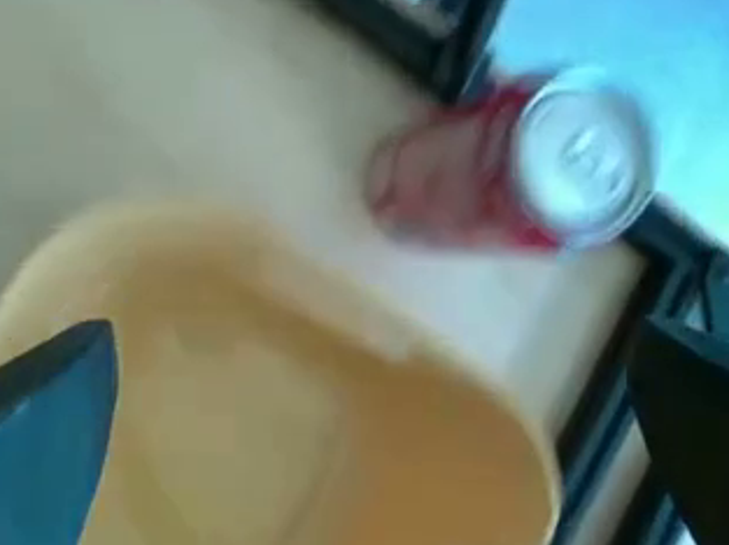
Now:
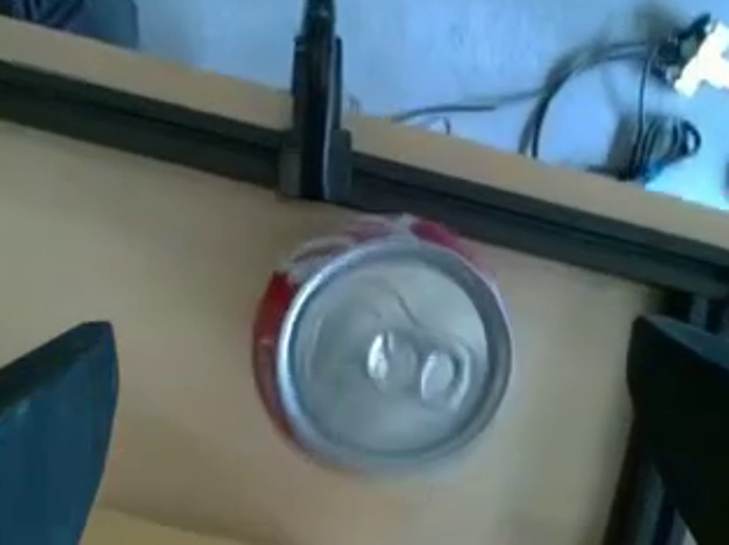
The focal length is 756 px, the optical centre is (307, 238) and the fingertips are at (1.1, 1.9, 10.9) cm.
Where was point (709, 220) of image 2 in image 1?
[693, 219]
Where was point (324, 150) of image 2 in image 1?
[479, 57]
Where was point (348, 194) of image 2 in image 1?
[476, 99]
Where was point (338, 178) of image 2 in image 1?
[478, 83]
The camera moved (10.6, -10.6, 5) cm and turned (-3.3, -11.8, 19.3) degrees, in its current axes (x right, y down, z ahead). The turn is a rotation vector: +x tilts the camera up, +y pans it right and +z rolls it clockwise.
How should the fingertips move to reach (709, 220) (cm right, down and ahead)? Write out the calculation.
In image 1: (693, 219)
Lens distortion: small
With the camera's turn undone = (693, 219) rotated by (3.3, 11.8, -19.3) degrees = (875, -4)
Parallax in y = -4 − 220 = -224 px
Pixels from centre = -4 − 238 = -242 px
Depth = (focal length × move down − pixels from centre × move ahead) / parallax = (756 × (-10.6) − (-242) × 5) / (-224) = (-8013.6 − (-1210)) / (-224) = -6803.6 / (-224) = 30.4 cm
Right of the camera ≈ 16.3 cm
Down from the camera ≈ -0.8 cm
Offset = (right, down, depth) − fingertips = (16.3, -0.8, 30.4) − (1.1, 1.9, 10.9) = (15.2, -2.7, 19.5) cm
Would the fingertips close on that exact spot? no
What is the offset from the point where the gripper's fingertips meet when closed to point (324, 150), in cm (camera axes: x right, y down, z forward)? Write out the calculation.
In image 1: (479, 57)
Lens distortion: small
With the camera's turn undone = (479, 57) rotated by (3.3, 11.8, -19.3) degrees = (570, -80)
Parallax in x = 570 − 324 = 246 px
Pixels from centre = 570 − 307 = 263 px
Depth = (focal length × move right − pixels from centre × move ahead) / parallax = (756 × 10.6 − 263 × 5) / 246 = (8013.6 − 1315) / 246 = 6698.6 / 246 = 27.2 cm
Right of the camera = (x − centre x) × depth / focal length = (324 − 307) × 27.2 / 756 = 0.6 cm
Down from the camera = (y − centre y) × depth / focal length = (150 − 238) × 27.2 / 756 = -3.2 cm
Offset = (right, down, depth) − fingertips = (0.6, -3.2, 27.2) − (1.1, 1.9, 10.9) = (-0.5, -5.1, 16.3) cm
Would the fingertips close on that exact spot? no
